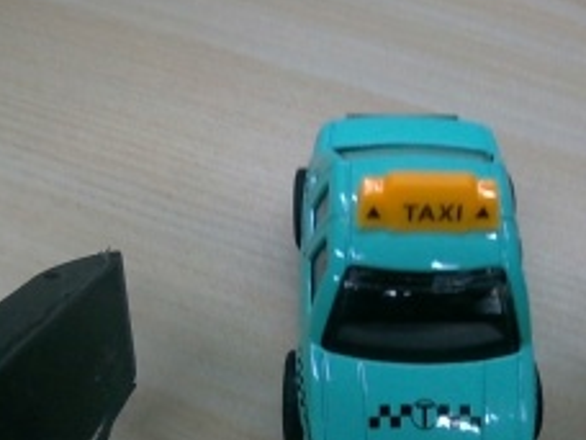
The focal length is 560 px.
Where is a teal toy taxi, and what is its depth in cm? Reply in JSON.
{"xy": [409, 369], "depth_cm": 8.0}
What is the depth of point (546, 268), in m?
0.116
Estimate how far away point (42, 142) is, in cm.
12.8
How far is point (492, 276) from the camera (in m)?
0.080
